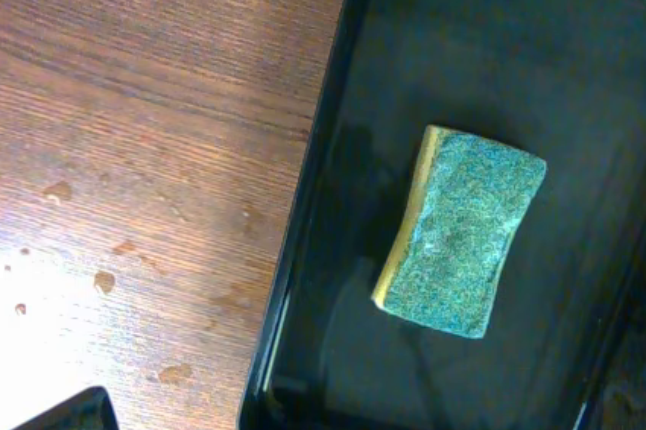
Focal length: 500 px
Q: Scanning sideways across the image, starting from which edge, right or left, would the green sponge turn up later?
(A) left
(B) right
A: (A)
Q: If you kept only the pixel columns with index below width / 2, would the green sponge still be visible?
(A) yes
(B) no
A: (B)
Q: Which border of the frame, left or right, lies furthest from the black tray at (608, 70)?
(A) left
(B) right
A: (A)
